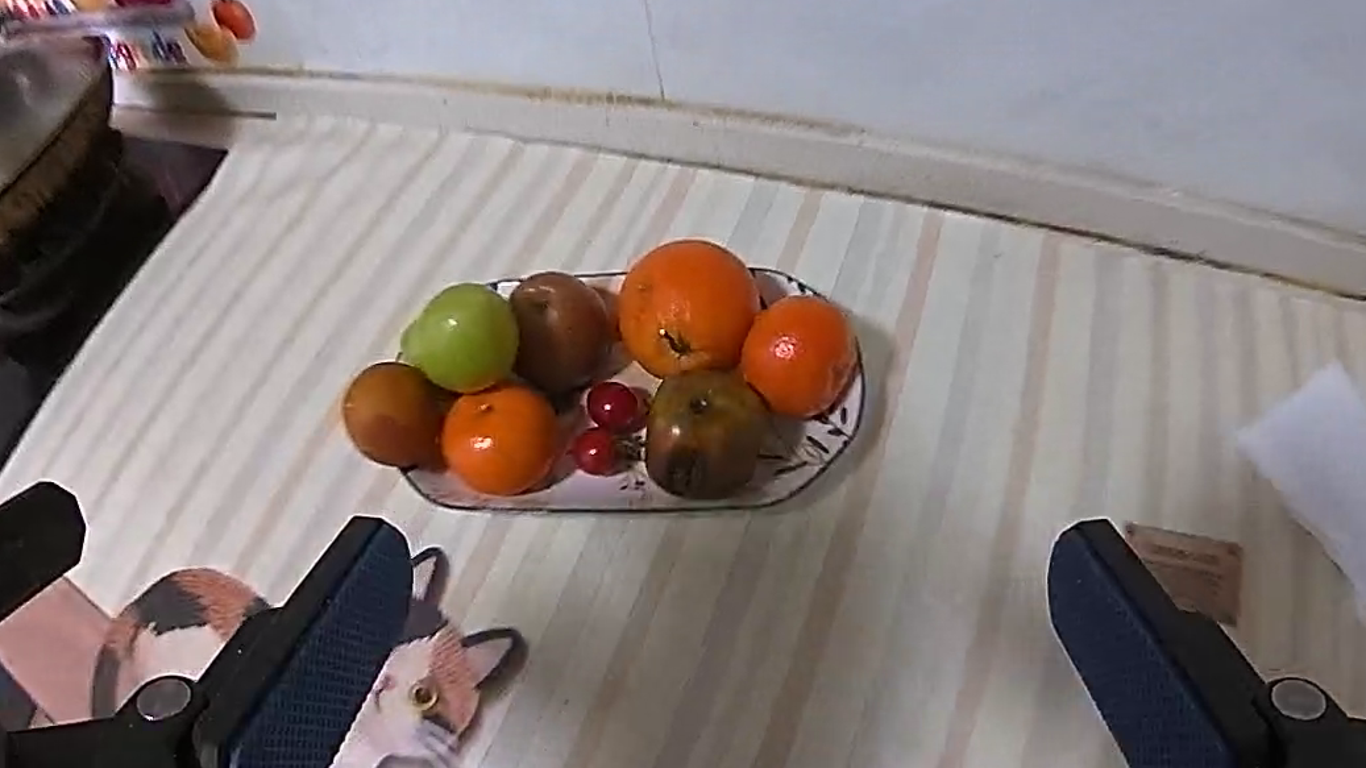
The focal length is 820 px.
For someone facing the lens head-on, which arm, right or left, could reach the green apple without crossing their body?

Right.

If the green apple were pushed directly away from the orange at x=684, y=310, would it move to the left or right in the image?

Left.

